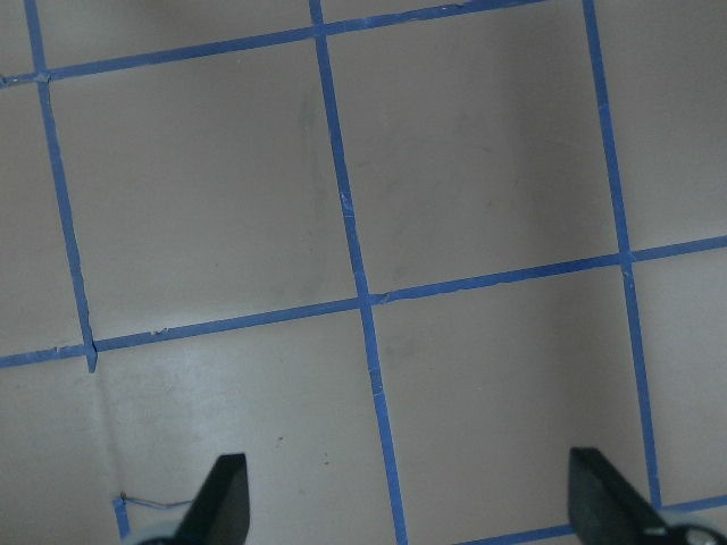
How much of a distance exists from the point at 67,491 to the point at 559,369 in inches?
17.98

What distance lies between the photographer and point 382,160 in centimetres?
46.4

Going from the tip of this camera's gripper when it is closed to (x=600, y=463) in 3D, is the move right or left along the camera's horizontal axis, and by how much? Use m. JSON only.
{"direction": "right", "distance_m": 0.047}

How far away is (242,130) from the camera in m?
0.460

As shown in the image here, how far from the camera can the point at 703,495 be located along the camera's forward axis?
0.488m

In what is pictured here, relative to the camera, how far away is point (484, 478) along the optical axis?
482 mm

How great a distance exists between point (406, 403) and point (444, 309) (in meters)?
0.092

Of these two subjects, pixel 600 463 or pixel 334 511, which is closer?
pixel 600 463

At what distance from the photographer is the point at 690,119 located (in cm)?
46.8

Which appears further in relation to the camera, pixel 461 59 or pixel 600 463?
pixel 461 59

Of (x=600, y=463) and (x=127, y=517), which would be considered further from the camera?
(x=127, y=517)

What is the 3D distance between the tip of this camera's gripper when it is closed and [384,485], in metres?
0.347

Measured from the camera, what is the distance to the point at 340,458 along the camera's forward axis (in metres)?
0.478

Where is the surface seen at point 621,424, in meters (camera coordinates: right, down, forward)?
(0.234, 0.138, 0.482)

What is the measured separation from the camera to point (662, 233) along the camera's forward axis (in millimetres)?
473

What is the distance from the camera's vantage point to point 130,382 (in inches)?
18.48

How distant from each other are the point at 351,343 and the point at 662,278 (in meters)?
0.286

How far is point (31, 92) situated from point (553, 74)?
455mm

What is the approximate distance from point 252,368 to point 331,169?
19.0cm

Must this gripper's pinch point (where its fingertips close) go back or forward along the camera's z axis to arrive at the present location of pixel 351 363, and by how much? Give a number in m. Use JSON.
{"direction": "forward", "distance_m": 0.313}

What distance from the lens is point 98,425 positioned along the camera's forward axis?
471 mm

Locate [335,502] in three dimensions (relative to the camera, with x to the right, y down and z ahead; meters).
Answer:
(-0.027, 0.209, 0.480)

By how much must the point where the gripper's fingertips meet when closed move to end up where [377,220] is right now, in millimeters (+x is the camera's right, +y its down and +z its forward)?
(-1, -103, 307)

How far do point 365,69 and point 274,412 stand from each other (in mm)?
313

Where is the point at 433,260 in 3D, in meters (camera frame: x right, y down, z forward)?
(0.060, -0.011, 0.470)
